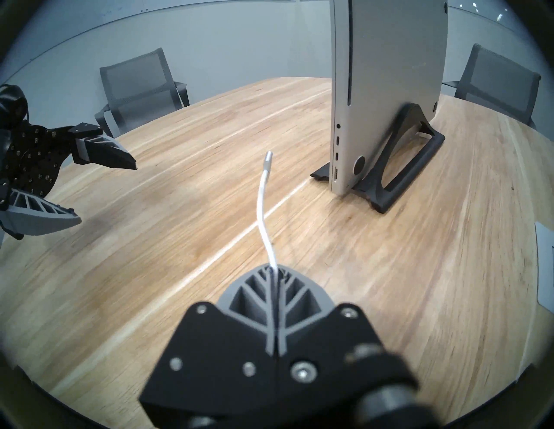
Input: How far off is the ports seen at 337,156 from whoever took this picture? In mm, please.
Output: 183 millimeters
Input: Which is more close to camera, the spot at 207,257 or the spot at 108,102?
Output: The spot at 207,257
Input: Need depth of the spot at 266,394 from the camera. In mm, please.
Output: 44 millimeters
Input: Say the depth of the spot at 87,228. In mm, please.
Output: 239 millimeters
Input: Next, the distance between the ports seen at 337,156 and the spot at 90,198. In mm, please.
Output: 357 millimeters
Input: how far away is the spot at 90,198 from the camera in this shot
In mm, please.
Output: 287 millimeters
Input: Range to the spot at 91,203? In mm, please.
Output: 278 millimeters
